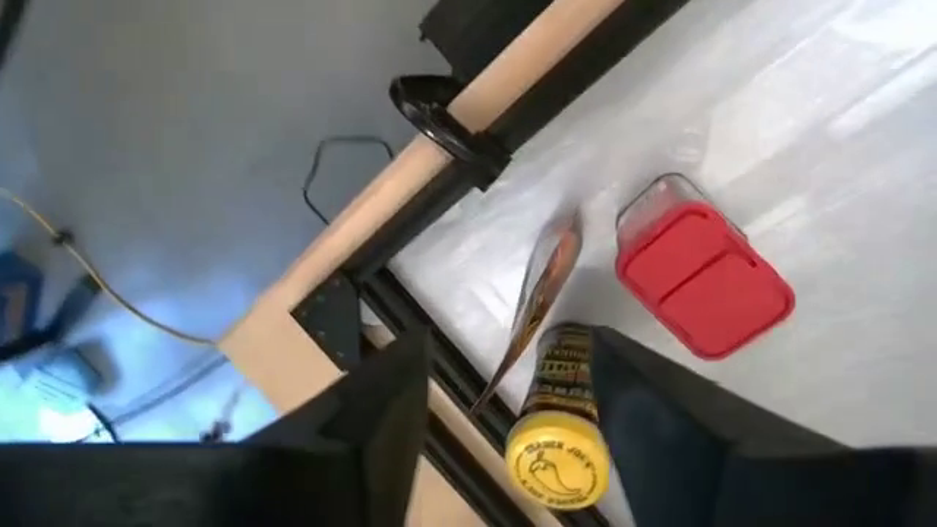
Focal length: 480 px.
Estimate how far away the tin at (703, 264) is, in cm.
19.3
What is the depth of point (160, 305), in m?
1.62
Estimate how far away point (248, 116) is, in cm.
126.4
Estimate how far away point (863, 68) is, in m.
0.22
